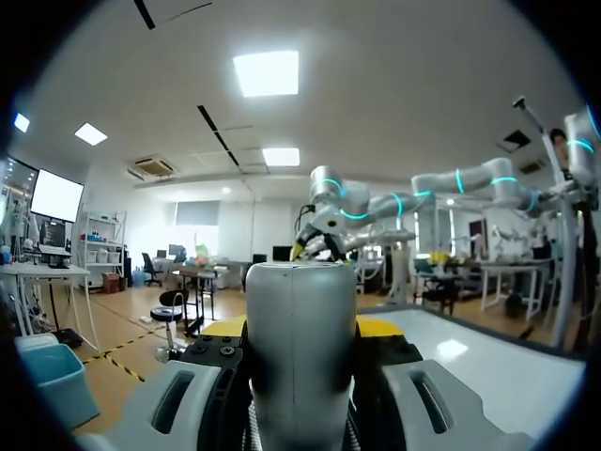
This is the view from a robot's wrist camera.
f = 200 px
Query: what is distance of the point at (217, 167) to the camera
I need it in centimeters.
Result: approx. 356.0 centimeters
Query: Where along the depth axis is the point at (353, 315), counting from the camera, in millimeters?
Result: approx. 81 millimeters
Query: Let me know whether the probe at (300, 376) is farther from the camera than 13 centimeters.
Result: no
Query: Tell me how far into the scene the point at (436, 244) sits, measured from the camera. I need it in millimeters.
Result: approx. 4010 millimeters
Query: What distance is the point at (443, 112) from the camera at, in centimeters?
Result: approx. 168.1 centimeters
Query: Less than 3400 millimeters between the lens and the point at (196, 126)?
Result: yes
